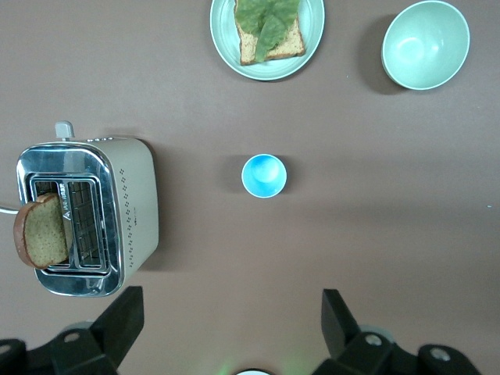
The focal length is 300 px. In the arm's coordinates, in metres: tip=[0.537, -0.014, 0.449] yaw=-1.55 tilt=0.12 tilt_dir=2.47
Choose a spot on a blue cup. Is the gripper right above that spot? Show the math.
Blue cup: pixel (264, 172)
Where the gripper would land: (263, 182)
Offset right in the picture ≈ 0.001 m
Offset up in the picture ≈ 0.020 m
Picture right, in the arm's axes = (cos(yaw), sin(yaw)) = (cos(-1.55), sin(-1.55)) = (0.021, -1.000)
Picture up, in the arm's axes = (-sin(yaw), cos(yaw)) = (1.000, 0.021)
Move = offset right × picture right + offset up × picture up = 0.001 × (0.021, -1.000) + 0.020 × (1.000, 0.021) = (0.020, -0.001) m
Goal = tip + move = (0.537, -0.014) + (0.020, -0.001) = (0.557, -0.015) m
Length of the move = √(0.020² + (-0.001)²) = 0.02002 m
Lined up (within 0.02 m)? 0.02002 ≥ 0.02, so no
